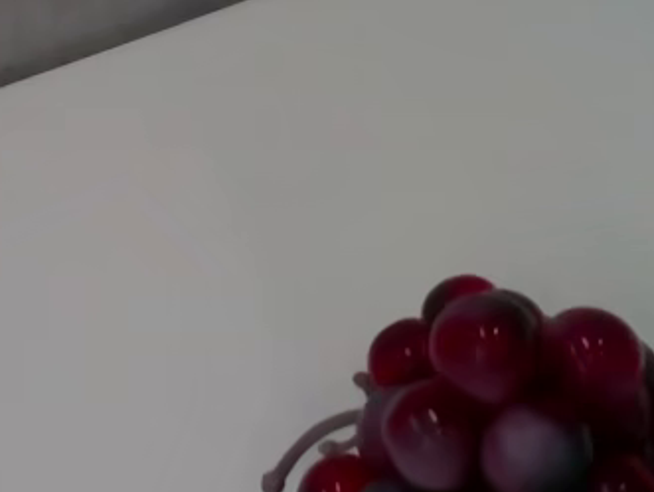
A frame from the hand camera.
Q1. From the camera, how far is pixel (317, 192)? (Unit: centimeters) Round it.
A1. 30

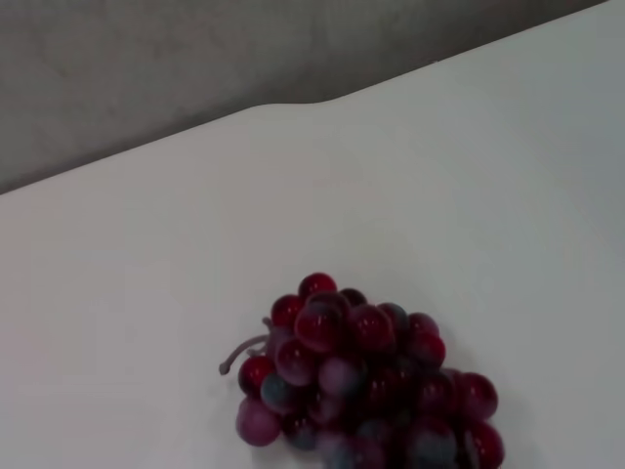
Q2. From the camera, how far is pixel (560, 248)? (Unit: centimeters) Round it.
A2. 26

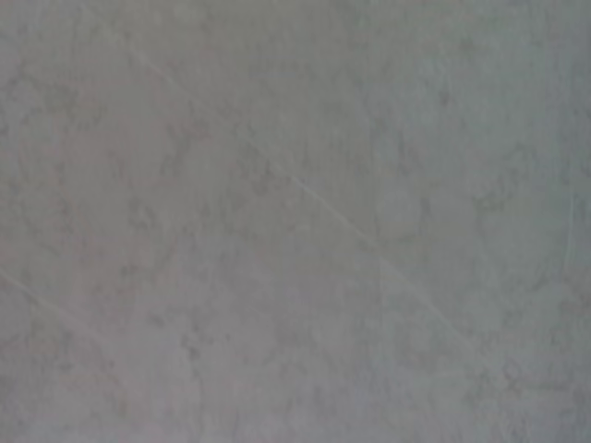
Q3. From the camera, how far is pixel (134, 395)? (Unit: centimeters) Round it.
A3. 44

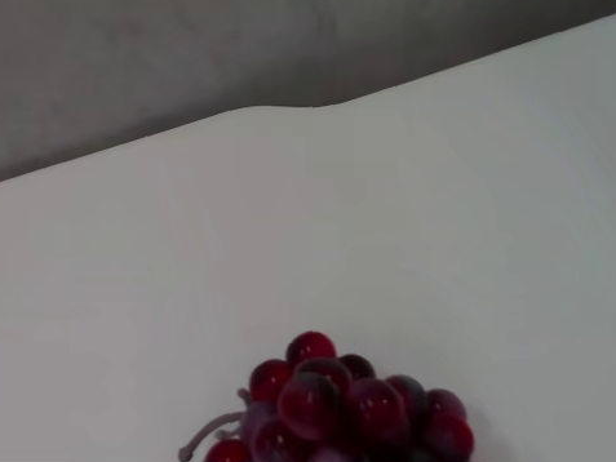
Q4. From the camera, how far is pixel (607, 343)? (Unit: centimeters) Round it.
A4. 26

